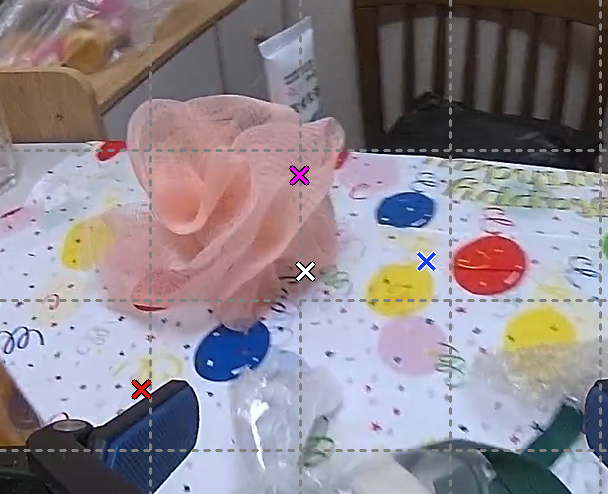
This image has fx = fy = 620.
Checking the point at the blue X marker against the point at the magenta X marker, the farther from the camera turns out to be the point at the blue X marker.
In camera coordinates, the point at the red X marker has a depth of 30.8 cm.
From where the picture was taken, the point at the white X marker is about 35.0 cm away.
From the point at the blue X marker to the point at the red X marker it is 18.0 cm.
